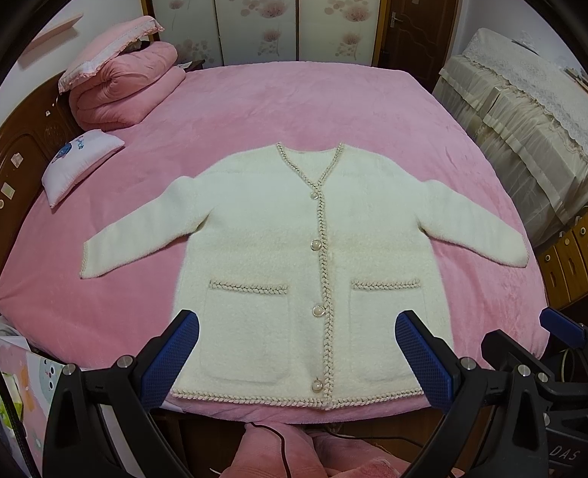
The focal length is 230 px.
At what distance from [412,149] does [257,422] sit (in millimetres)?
877

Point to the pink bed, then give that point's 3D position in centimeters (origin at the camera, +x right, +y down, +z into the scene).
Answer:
[296,103], at (0.9, -53.9, 81.6)

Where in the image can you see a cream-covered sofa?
(524,141)

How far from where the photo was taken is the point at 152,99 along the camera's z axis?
0.87 metres

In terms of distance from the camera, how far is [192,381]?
1.129 feet

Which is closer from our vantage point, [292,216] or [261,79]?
[292,216]

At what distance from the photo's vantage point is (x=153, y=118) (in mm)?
836

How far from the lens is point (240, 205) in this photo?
0.54 meters

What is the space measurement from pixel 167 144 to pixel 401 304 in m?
0.87

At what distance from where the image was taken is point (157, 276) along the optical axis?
0.46 m

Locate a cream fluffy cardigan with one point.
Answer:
[265,232]

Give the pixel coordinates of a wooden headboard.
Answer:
(15, 160)

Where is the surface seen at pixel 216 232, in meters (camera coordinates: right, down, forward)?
(-0.176, -0.016, 0.507)

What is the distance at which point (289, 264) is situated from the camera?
1.543 ft

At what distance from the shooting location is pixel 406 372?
1.149ft

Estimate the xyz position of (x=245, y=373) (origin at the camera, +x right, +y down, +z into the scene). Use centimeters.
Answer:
(-8.7, 24.0, 36.3)

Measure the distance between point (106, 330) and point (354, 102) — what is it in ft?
3.76

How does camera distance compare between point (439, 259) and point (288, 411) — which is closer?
point (288, 411)

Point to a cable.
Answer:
[283,452]

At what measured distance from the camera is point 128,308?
1.375 feet

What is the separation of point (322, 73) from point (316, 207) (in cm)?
97.0

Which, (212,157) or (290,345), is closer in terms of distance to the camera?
(290,345)

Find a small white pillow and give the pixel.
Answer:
(79, 168)
